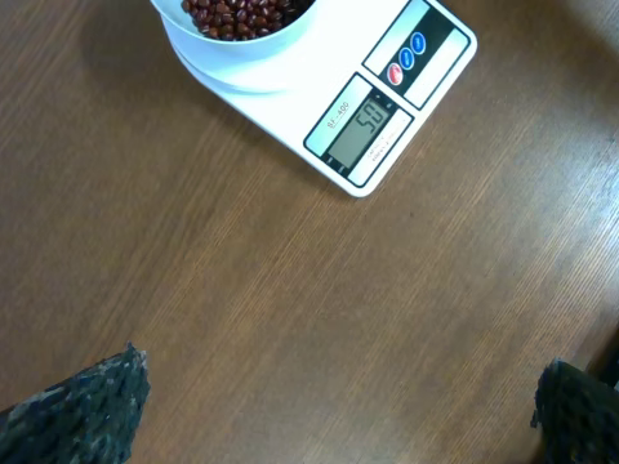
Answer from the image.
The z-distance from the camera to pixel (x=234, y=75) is 295mm.
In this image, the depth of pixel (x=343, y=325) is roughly 323mm.
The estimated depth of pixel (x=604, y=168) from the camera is 306mm.
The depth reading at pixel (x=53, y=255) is 347mm.
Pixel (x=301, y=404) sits 324mm from the camera.
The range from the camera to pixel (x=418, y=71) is 305mm.
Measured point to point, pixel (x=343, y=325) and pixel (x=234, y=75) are 199mm apart.
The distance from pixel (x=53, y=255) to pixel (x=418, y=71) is 316mm.
